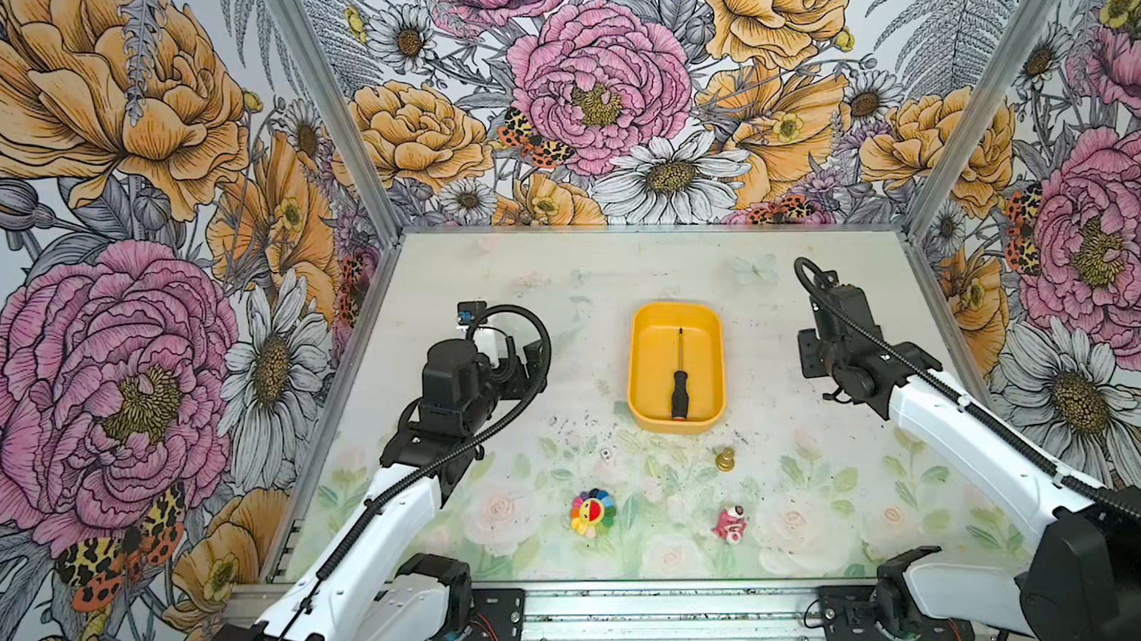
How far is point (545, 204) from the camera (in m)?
1.234
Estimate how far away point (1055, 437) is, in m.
0.874
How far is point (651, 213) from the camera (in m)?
1.254
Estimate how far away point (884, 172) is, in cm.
116.8
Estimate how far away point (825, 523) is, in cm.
84.0
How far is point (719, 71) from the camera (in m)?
0.993
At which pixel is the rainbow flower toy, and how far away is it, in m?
(593, 511), 0.834 m
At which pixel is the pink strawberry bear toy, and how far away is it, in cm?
(731, 524), 79.4 cm
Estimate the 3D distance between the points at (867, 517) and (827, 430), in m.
0.146
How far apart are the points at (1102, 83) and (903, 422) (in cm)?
61.7
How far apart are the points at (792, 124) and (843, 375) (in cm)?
61.3
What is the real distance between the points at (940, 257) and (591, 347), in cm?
78.1
